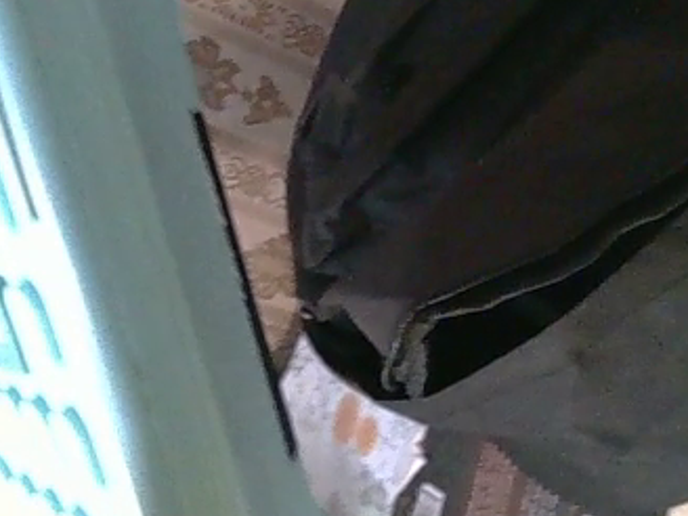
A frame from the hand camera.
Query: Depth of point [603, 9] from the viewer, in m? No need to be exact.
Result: Roughly 0.36m.
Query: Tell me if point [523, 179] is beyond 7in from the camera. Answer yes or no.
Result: Yes.
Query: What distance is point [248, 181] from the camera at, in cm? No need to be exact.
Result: Roughly 78cm.
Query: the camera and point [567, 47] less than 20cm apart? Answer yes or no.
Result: No.
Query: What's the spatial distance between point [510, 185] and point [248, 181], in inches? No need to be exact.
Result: Roughly 21in.
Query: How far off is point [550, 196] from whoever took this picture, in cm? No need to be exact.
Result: Roughly 26cm.
